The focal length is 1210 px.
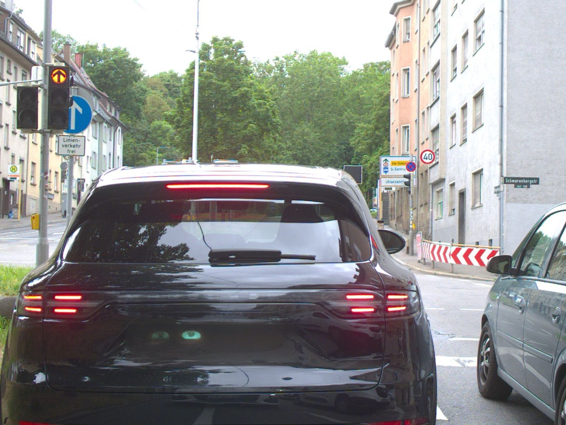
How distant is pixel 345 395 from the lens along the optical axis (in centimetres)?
482

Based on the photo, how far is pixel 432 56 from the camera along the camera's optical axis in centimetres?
6006

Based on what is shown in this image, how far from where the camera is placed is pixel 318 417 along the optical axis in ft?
15.9

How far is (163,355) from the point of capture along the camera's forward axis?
4.85 meters

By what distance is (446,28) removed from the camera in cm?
5380

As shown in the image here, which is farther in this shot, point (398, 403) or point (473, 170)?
point (473, 170)

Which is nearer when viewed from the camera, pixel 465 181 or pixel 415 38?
pixel 465 181

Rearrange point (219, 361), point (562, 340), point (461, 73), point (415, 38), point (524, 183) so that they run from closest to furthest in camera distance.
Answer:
point (219, 361), point (562, 340), point (524, 183), point (461, 73), point (415, 38)

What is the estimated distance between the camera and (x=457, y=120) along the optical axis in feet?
164

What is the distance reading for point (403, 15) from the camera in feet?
221

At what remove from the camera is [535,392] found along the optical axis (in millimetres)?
8017

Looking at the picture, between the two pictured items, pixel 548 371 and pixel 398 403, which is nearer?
pixel 398 403

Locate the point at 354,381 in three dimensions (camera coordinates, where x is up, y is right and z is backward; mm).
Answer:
(-676, 288, -4898)

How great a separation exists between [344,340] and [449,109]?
46.9 meters

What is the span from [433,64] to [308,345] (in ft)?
182

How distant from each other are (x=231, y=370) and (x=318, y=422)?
0.42 metres

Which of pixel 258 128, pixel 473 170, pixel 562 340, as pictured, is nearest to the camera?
pixel 562 340

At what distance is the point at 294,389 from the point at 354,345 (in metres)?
0.31

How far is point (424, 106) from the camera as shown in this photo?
63.6 meters

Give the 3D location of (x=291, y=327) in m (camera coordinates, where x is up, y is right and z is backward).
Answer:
(-0.45, 0.03, -4.84)

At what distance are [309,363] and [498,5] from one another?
36.7m

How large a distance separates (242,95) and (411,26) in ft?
35.3

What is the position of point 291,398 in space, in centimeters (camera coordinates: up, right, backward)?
(-74, 4, -484)
